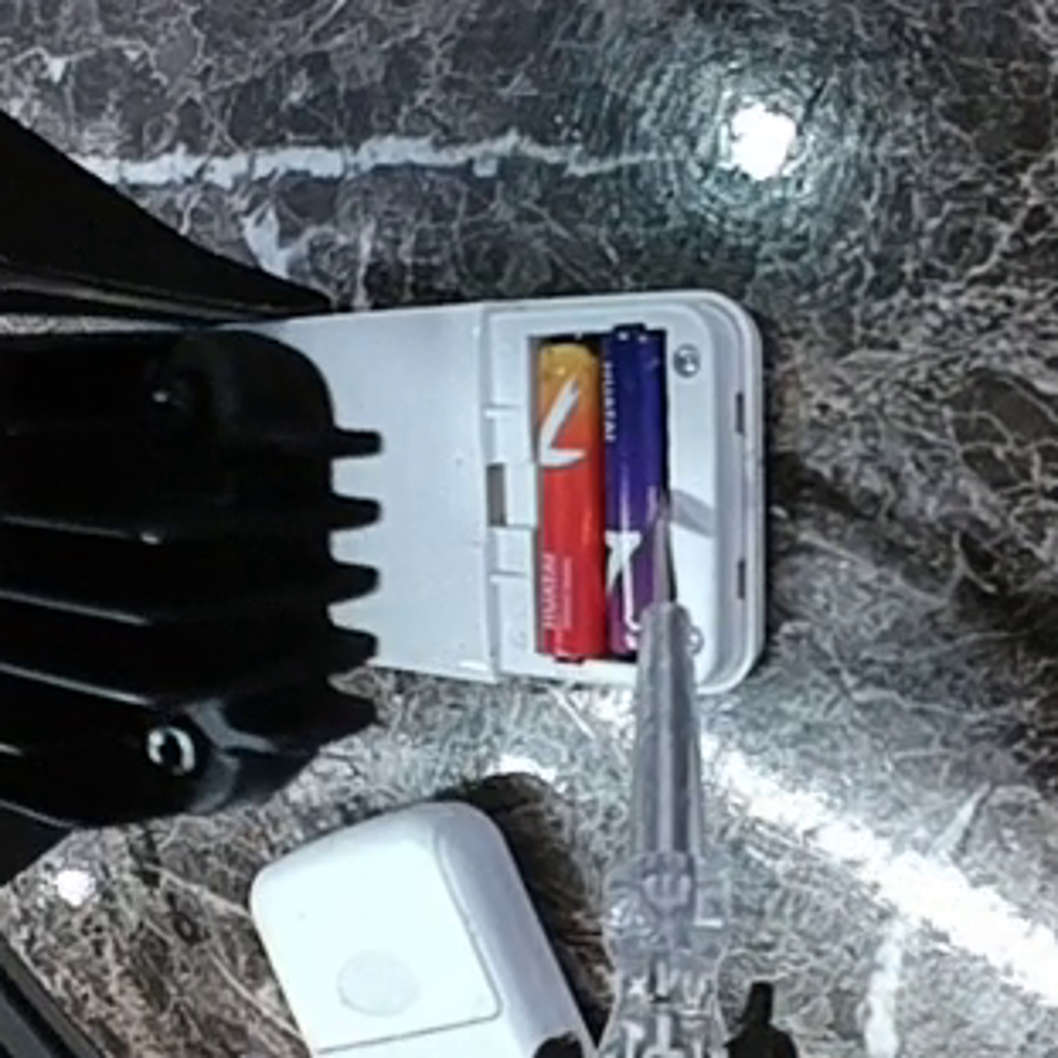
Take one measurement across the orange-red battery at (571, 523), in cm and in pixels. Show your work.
Actual size ≈ 4.3 cm
Opposite edges: (571, 341), (571, 658)
Size in pixels = 658 - 341 = 317 px
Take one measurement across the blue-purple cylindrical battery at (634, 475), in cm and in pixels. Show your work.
Actual size ≈ 4.3 cm
Opposite edges: (634, 328), (634, 651)
Size in pixels = 651 - 328 = 323 px
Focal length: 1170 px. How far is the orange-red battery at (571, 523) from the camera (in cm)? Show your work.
Depth = focal length × actual size / size in pixels = 1170 × 4.3 / 317 = 15.9 cm
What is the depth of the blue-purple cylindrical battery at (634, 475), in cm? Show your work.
Depth = focal length × actual size / size in pixels = 1170 × 4.3 / 323 = 15.6 cm
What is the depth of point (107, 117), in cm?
22.9
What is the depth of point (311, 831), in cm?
20.4
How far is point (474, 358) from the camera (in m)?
0.160
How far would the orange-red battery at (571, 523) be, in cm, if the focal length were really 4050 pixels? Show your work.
Depth = focal length × actual size / size in pixels = 4050 × 4.3 / 317 = 54.9 cm
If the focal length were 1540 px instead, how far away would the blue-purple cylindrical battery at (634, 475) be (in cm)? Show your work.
Depth = focal length × actual size / size in pixels = 1540 × 4.3 / 323 = 20.5 cm
